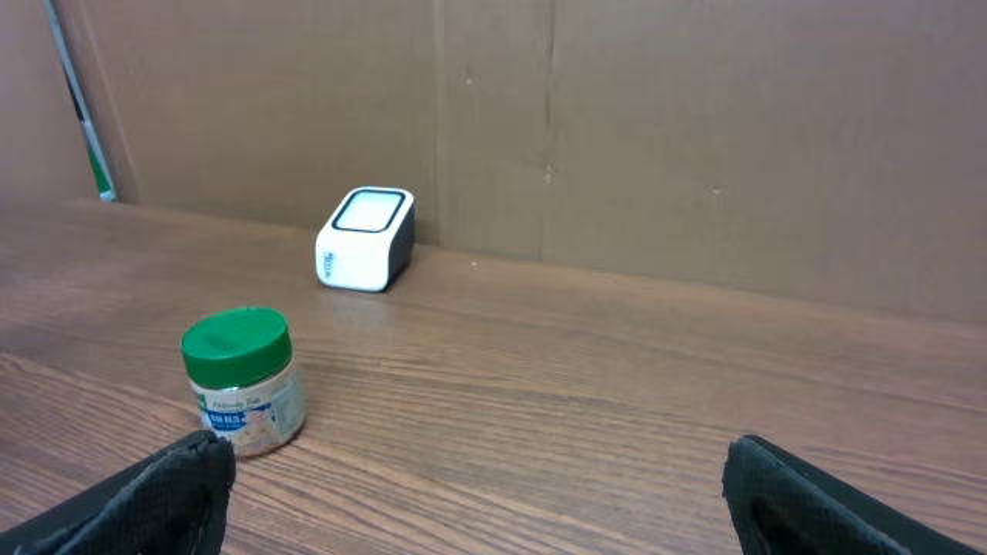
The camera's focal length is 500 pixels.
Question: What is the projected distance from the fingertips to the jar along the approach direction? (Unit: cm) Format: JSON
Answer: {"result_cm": 18.4}

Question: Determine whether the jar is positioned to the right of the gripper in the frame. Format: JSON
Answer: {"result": false}

